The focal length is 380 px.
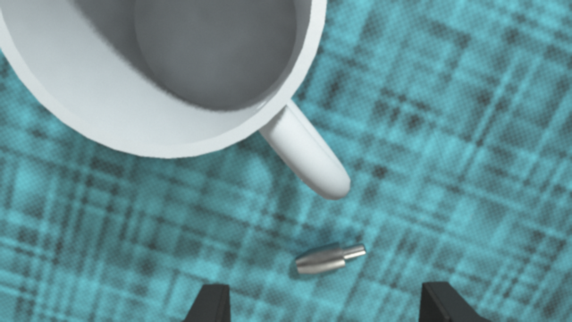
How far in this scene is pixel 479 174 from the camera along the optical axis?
0.171m

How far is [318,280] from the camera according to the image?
18.3 centimetres

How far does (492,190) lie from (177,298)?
15.8 centimetres

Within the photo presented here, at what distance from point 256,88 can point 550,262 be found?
16.4cm

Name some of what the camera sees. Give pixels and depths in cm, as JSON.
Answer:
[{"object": "plug", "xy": [327, 258], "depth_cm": 16.8}, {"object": "mug", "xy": [176, 74], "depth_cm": 15.3}]

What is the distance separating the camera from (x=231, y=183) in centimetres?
17.0

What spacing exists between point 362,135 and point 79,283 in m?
0.152

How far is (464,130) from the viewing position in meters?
0.165

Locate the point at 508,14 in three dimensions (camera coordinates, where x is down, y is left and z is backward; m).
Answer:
(-0.060, -0.090, -0.153)

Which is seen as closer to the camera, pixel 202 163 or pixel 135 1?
pixel 135 1

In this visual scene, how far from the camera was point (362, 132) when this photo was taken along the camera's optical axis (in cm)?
16.5

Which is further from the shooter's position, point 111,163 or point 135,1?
point 111,163

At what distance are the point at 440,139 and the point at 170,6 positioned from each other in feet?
0.412

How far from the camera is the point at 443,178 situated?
0.171 meters

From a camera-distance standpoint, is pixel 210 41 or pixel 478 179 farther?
pixel 478 179

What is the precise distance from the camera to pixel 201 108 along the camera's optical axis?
5.74 inches

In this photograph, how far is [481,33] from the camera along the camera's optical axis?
6.10 inches

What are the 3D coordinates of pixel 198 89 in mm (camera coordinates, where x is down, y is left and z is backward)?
(-29, 36, -155)
